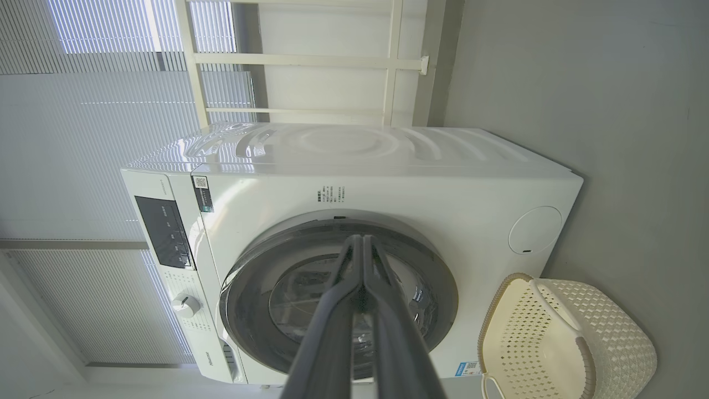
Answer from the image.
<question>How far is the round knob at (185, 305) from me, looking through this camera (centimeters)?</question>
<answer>53.2 centimeters</answer>
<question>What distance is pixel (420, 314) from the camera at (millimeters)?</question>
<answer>536 millimeters</answer>
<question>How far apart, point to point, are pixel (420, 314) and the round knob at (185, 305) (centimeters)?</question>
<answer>46.6 centimeters</answer>
